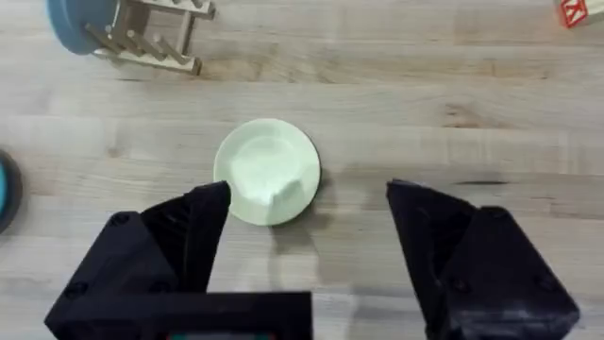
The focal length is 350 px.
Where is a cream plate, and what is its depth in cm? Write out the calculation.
Position in the image: (269, 170)
Opposite edges: (244, 123), (292, 219)
Apparent size = √((292 − 244)² + (219 − 123)²) = 107 px
Physical size ≈ 11.6 cm
Distance = focal length × physical size / apparent size = 350 × 11.6 / 107 = 37.9 cm
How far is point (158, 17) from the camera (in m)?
0.400
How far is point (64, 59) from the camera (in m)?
0.404
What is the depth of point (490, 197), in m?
0.360
